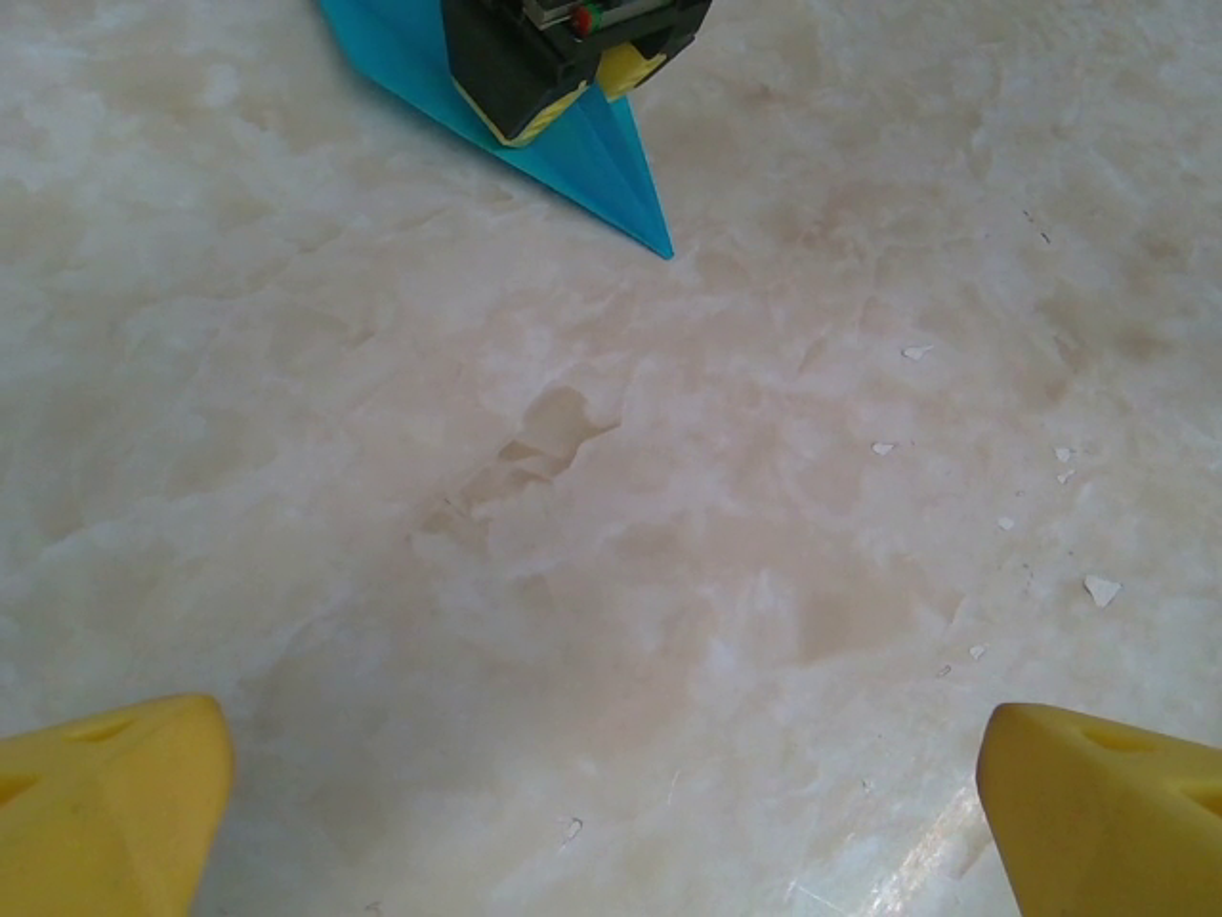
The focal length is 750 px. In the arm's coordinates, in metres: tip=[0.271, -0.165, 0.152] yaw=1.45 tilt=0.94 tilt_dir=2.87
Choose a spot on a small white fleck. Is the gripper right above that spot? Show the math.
Small white fleck: pixel (1104, 591)
Spot straight below the gripper: (507, 801)
Offset right in the picture ≈ 0.222 m
Offset up in the picture ≈ 0.075 m
Picture right, in the arm's axes = (cos(yaw), sin(yaw)) = (cos(1.45), sin(1.45)) = (0.121, 0.993)
Picture up, in the arm's axes = (-sin(yaw), cos(yaw)) = (-0.993, 0.121)
Move = offset right × picture right + offset up × picture up = 0.222 × (0.121, 0.993) + 0.075 × (-0.993, 0.121) = (-0.048, 0.230) m
Target = tip + move = (0.271, -0.165) + (-0.048, 0.230) = (0.223, 0.065) m
Distance to move = √((-0.048)² + 0.230²) = 0.235 m
Lined up (within 0.02 m)? 0.235 ≥ 0.02, so no
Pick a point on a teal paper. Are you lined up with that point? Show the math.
Teal paper: pixel (587, 157)
Spot straight below the gripper: (507, 801)
Offset right in the picture ≈ 0.015 m
Offset up in the picture ≈ 0.236 m
Picture right, in the arm's axes = (cos(yaw), sin(yaw)) = (cos(1.45), sin(1.45)) = (0.121, 0.993)
Picture up, in the arm's axes = (-sin(yaw), cos(yaw)) = (-0.993, 0.121)
Move = offset right × picture right + offset up × picture up = 0.015 × (0.121, 0.993) + 0.236 × (-0.993, 0.121) = (-0.233, 0.043) m
Target = tip + move = (0.271, -0.165) + (-0.233, 0.043) = (0.038, -0.122) m
Distance to move = √((-0.233)² + 0.043²) = 0.237 m
Lined up (within 0.02 m)? 0.237 ≥ 0.02, so no
